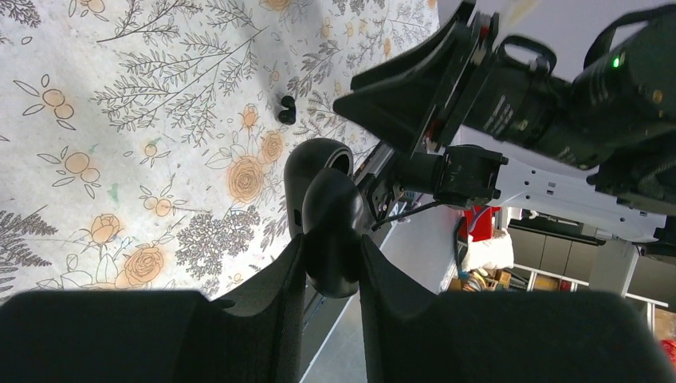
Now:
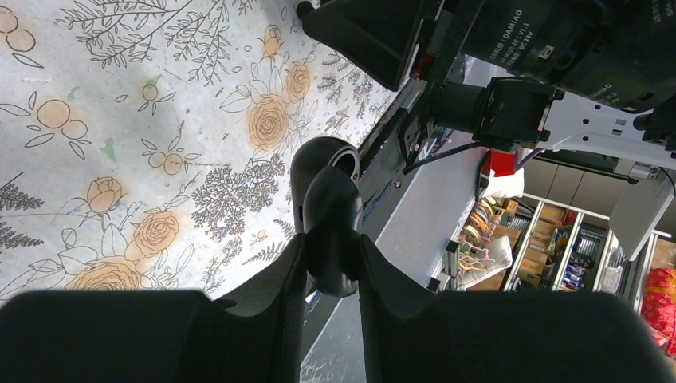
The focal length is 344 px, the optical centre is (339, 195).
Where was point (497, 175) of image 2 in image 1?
[475, 240]
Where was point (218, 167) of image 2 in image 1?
[200, 213]
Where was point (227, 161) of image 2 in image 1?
[209, 209]
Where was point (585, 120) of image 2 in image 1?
[526, 182]
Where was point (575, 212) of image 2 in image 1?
[568, 282]
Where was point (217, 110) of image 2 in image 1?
[202, 166]
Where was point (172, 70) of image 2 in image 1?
[169, 134]
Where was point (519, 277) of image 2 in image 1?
hidden
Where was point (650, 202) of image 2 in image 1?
[620, 261]
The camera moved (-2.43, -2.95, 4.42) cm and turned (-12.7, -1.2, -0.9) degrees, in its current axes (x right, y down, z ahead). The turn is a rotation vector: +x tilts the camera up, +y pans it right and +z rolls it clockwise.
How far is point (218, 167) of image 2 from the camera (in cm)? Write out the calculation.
Match in image 1: (200, 213)
Lens distortion: small
Without the rotation = (200, 213) rotated by (12.7, 1.2, 0.9) degrees = (207, 134)
Shift in y = 134 - 167 = -33 px
Pixels from centre = 134 - 195 = -61 px
Depth = (focal length * move down - pixels from centre * move ahead) / shift = (344 * (-2.95) - (-61) * 4.42) / (-33) = (-1014.8 - (-269.62)) / (-33) = -745.18 / (-33) = 22.6 cm
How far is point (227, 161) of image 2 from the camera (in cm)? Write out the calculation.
Match in image 1: (209, 209)
Lens distortion: small
Without the rotation = (209, 209) rotated by (12.7, 1.2, 0.9) degrees = (216, 130)
Shift in y = 130 - 161 = -31 px
Pixels from centre = 130 - 195 = -65 px
Depth = (focal length * move down - pixels from centre * move ahead) / shift = (344 * (-2.95) - (-65) * 4.42) / (-31) = (-1014.8 - (-287.3)) / (-31) = -727.5 / (-31) = 23.5 cm
